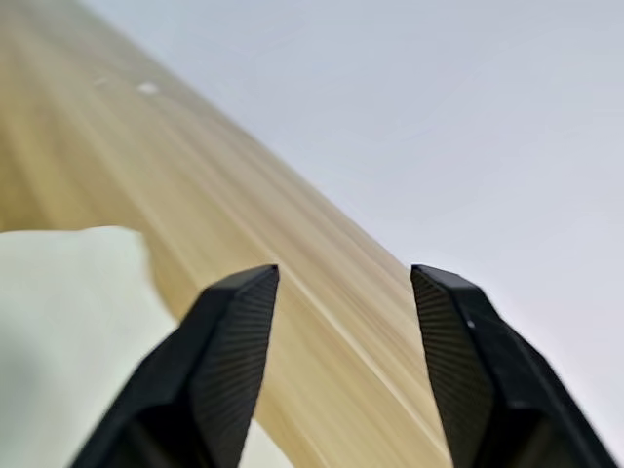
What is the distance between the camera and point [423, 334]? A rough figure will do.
4 inches
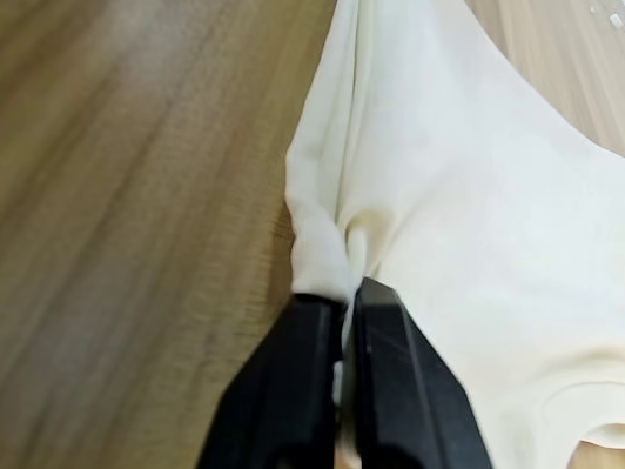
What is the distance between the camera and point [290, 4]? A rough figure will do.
6 inches
